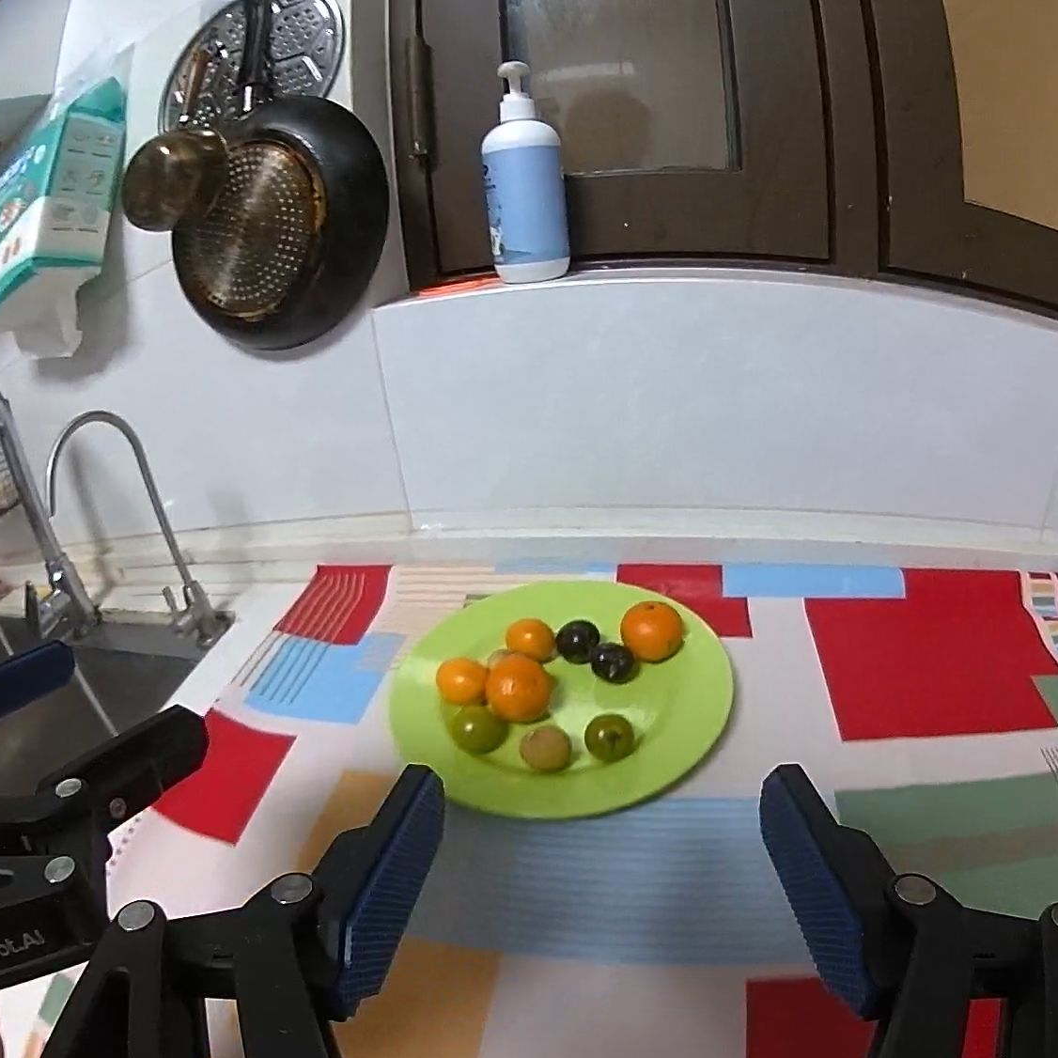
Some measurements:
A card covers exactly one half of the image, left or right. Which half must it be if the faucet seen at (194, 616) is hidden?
left

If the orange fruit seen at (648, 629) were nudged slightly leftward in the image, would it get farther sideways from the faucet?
no

